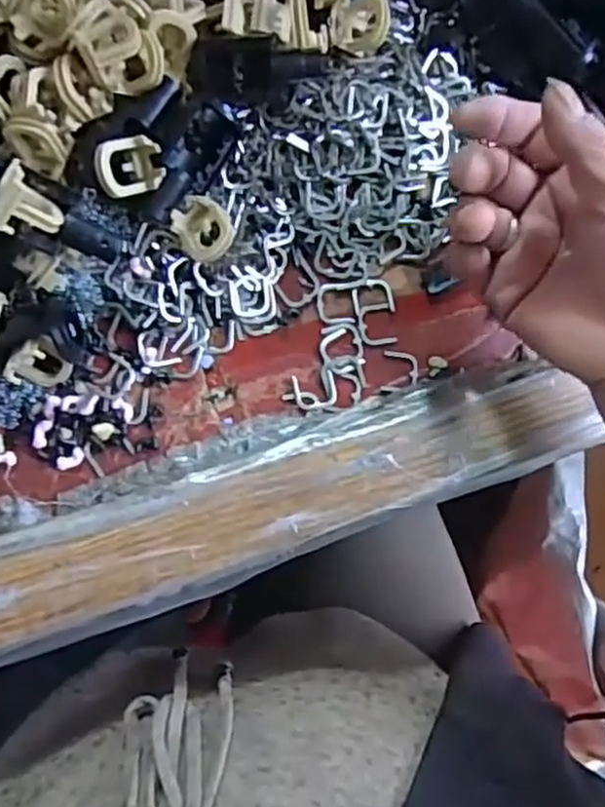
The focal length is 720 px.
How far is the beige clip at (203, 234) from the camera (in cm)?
30.2
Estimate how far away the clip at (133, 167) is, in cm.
28.5
